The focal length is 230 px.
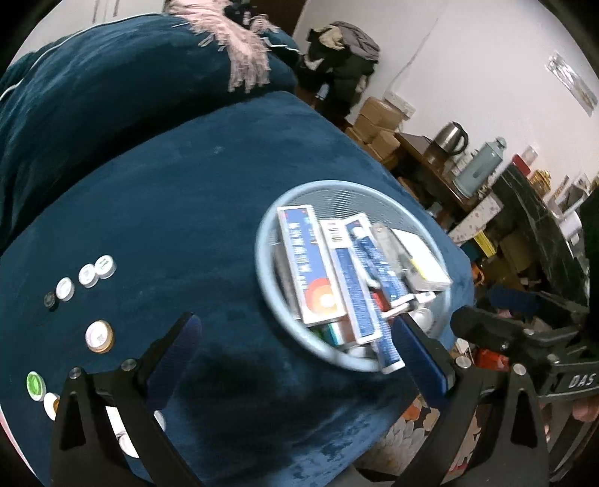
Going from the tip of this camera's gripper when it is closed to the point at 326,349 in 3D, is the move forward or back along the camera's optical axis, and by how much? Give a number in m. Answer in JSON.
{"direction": "forward", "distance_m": 0.056}

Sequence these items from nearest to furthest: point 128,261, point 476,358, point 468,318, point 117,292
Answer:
point 468,318 → point 117,292 → point 128,261 → point 476,358

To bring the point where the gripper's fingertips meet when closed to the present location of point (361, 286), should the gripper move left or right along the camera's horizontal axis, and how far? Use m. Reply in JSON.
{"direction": "right", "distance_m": 0.059}

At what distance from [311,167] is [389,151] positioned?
109.2 centimetres

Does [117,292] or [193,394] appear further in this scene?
[117,292]

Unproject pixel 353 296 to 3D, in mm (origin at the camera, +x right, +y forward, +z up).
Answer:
(50, 198, -41)

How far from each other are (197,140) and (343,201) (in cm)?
33.7

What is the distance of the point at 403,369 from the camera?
0.860ft

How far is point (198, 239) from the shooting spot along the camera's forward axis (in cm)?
29.8

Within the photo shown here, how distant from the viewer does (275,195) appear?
383 mm

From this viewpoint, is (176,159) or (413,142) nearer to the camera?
(176,159)

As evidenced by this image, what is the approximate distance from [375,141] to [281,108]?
1013mm

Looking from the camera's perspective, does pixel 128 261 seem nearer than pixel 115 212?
Yes

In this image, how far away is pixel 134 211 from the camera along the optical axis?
11.55 inches

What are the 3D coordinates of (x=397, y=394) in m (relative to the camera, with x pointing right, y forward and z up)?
(0.133, 0.244, -0.194)

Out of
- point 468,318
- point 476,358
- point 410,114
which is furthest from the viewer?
point 410,114

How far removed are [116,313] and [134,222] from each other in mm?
143

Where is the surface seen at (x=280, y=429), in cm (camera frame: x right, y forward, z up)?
(-1.9, 18.9, -19.1)

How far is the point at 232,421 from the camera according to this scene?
0.183 m

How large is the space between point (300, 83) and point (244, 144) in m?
1.343

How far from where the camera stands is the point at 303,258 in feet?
0.724

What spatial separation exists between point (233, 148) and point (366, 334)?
1.393 ft

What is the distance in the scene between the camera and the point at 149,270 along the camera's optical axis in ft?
0.831

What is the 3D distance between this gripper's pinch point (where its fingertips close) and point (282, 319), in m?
0.072

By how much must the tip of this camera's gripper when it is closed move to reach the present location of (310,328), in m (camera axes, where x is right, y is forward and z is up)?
(0.011, 0.069, -0.036)

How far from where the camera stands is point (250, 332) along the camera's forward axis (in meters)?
0.247

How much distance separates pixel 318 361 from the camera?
0.806 feet
